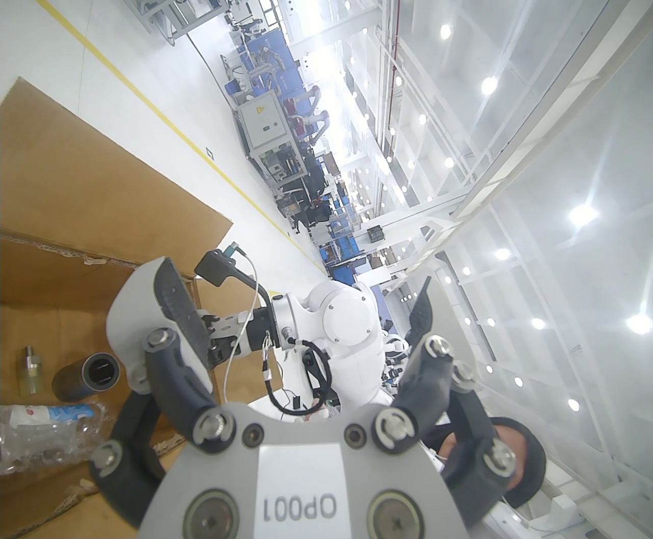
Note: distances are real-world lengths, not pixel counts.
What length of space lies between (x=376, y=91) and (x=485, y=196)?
178.18 inches

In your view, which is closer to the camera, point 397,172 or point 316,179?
point 316,179

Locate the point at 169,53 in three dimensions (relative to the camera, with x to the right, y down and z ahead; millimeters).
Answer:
(-1586, -2391, 2574)

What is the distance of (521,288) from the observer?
6023 millimetres

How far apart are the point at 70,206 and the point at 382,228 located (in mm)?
7873

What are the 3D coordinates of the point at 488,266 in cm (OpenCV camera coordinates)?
(513.5, 2.5, 685.7)

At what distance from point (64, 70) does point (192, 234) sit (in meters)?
1.717

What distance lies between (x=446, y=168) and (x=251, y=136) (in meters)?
5.403

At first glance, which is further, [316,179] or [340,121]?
[340,121]

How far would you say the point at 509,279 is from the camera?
248.13 inches

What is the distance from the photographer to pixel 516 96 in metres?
4.031

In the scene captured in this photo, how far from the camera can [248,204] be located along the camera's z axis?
11.077ft

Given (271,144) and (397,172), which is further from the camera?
(397,172)

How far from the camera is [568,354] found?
529.2 cm

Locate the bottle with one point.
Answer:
(47,424)

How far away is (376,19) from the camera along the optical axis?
5864 mm

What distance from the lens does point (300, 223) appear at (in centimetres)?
716.9

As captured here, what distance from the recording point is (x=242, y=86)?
4813mm
